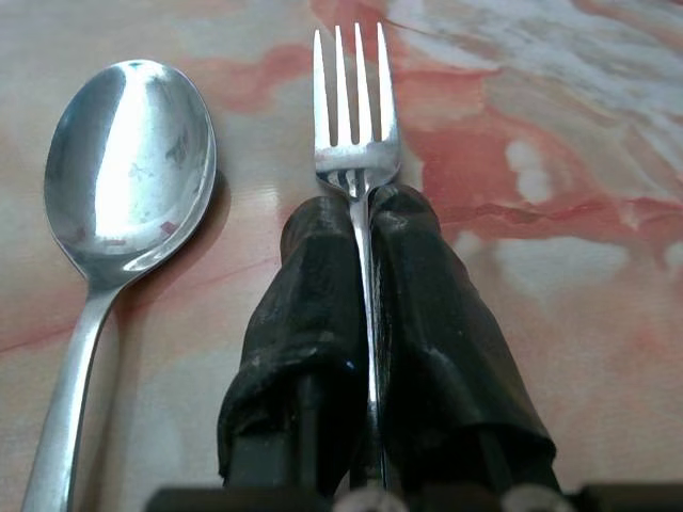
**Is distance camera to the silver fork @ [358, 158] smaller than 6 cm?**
No.

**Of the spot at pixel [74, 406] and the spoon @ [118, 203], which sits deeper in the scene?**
The spoon @ [118, 203].

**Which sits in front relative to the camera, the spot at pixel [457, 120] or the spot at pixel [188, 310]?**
The spot at pixel [188, 310].

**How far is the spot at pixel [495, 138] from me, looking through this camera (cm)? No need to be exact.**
13 cm.

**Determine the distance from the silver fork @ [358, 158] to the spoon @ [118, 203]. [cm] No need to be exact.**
6 cm.

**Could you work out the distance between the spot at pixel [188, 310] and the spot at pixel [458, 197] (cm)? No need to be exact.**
8 cm.

